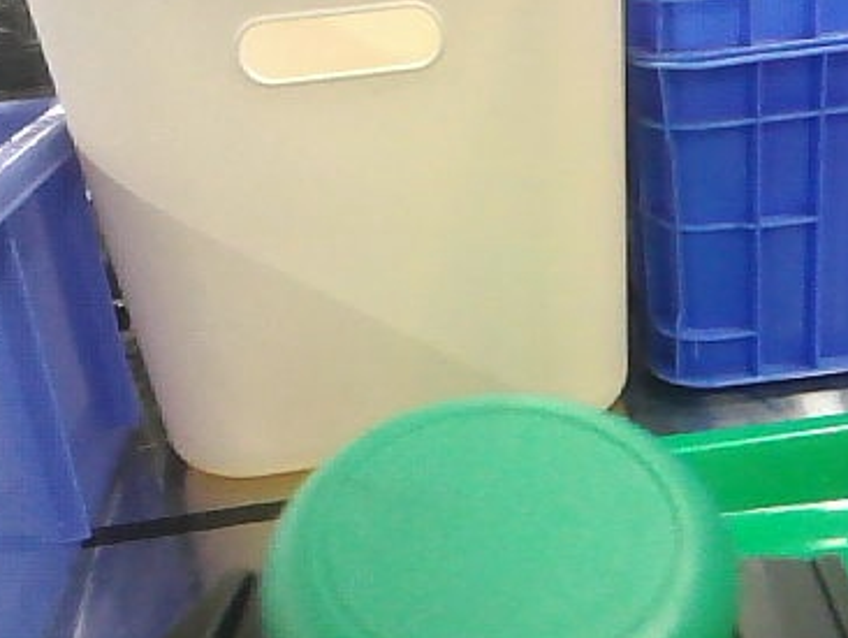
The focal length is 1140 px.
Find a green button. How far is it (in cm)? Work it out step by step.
Position in the image: (503, 581)
Edge pixels: (265, 589), (735, 589)
Size in the image = 735 - 265 = 470 px
Physical size ≈ 3.5 cm
Depth = focal length · physical size / size in the image = 1140 · 3.5 / 470 = 8.5 cm
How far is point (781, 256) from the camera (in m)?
0.536
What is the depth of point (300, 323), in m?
0.488
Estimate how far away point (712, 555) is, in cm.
8.7
